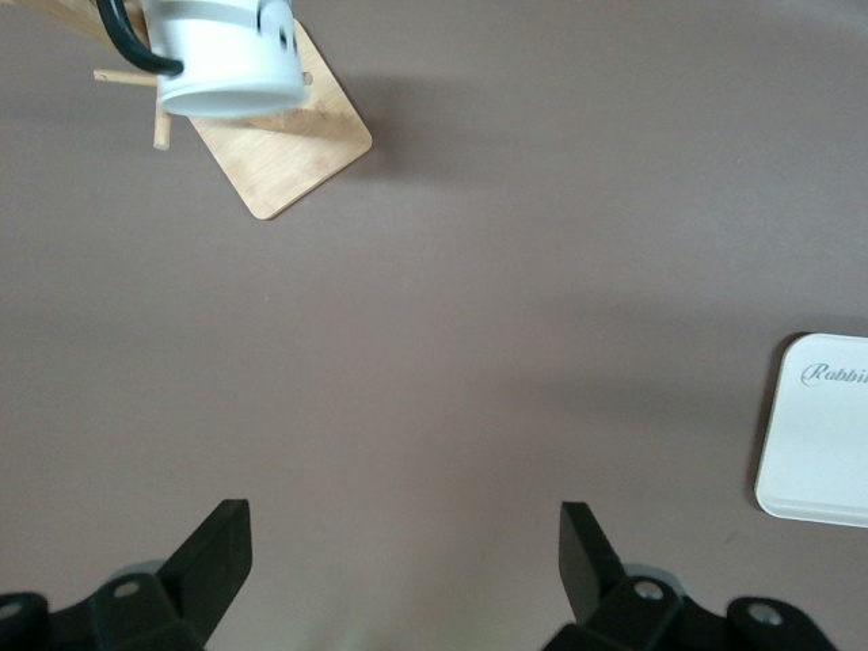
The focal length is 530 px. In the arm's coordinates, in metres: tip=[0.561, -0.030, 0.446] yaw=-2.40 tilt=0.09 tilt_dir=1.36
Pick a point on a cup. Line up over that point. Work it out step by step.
Cup: at (221, 57)
Spot straight below the gripper: (458, 330)
Gap right in the image ≈ -0.112 m
Gap up in the image ≈ 0.193 m
Image right, in the arm's axes = (cos(yaw), sin(yaw)) = (cos(-2.40), sin(-2.40)) = (-0.737, -0.675)
Image up, in the arm's axes = (-sin(yaw), cos(yaw)) = (0.675, -0.737)
Move = gap right × image right + gap up × image up = -0.112 × (-0.737, -0.675) + 0.193 × (0.675, -0.737) = (0.213, -0.067) m
Goal = tip + move = (0.561, -0.030) + (0.213, -0.067) = (0.774, -0.097) m
Distance to move = √(0.213² + (-0.067)²) = 0.223 m
Lined up already (within 0.02 m)? 0.223 ≥ 0.02, so no
